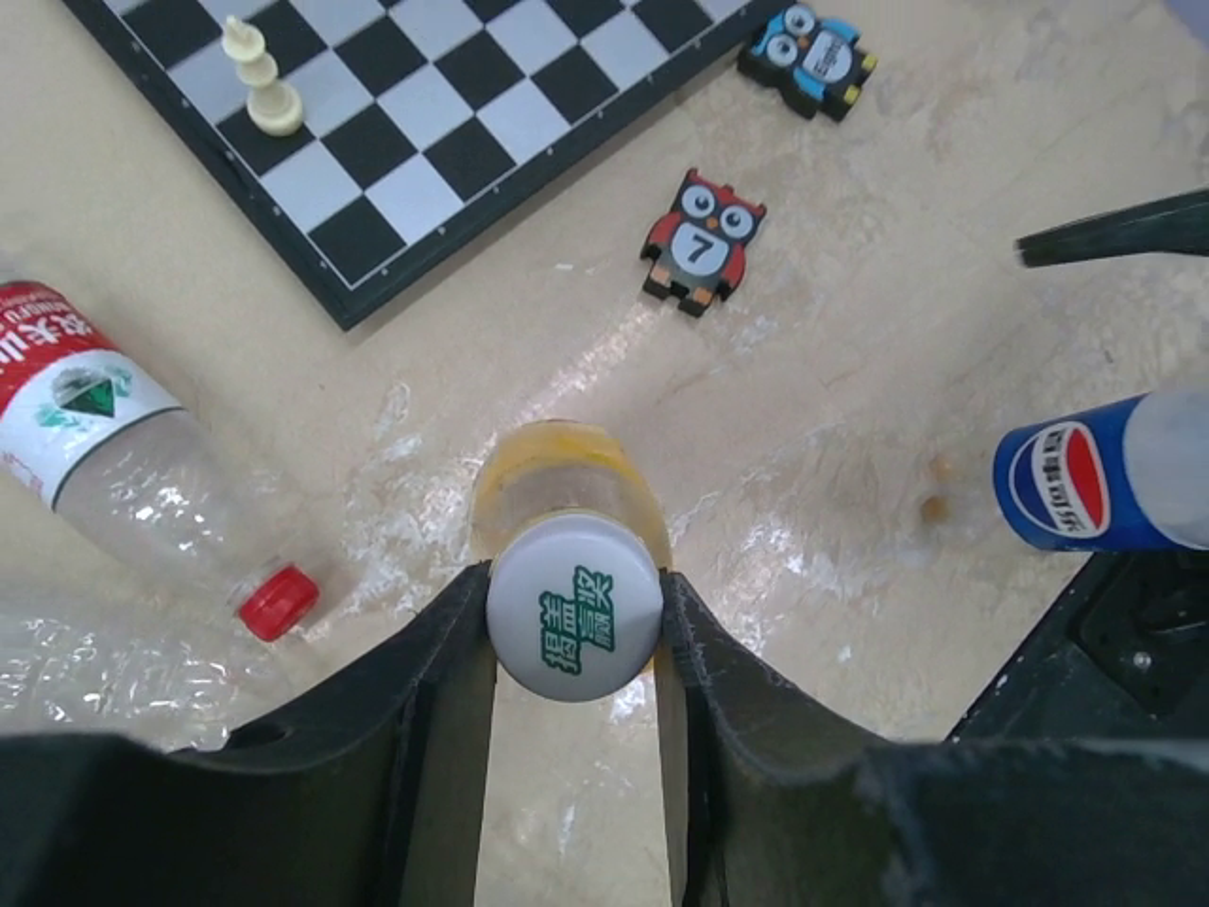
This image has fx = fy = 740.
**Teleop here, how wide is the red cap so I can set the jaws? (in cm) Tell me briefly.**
2.2cm or so.

